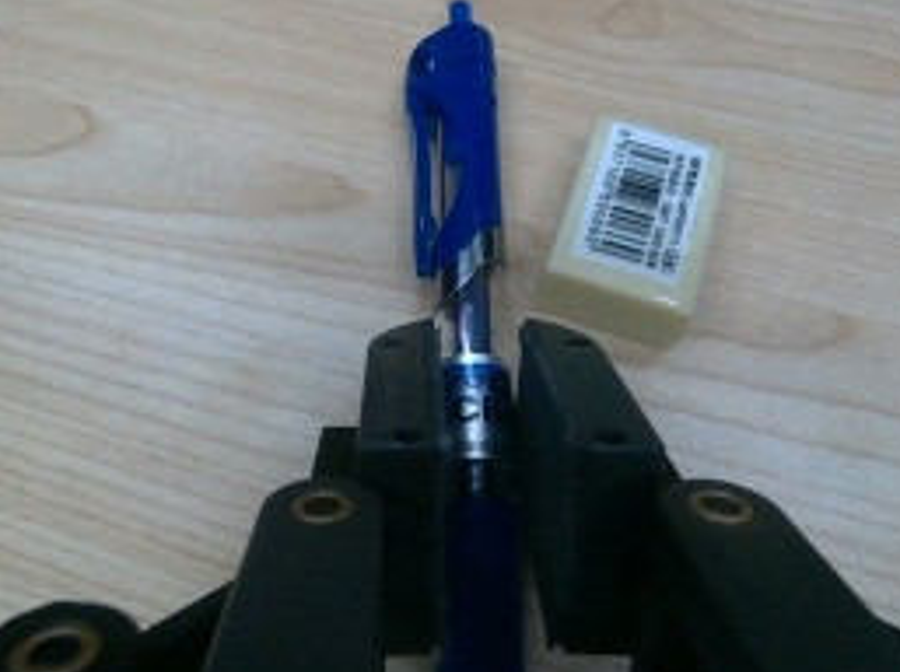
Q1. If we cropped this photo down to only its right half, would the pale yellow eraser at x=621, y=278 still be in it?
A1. Yes.

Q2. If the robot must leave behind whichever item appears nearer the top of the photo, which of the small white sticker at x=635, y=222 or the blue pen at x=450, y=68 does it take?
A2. The small white sticker.

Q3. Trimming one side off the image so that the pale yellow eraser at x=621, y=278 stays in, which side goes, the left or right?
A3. Left.

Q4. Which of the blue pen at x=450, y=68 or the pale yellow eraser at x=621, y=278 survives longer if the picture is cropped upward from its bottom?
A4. The blue pen.

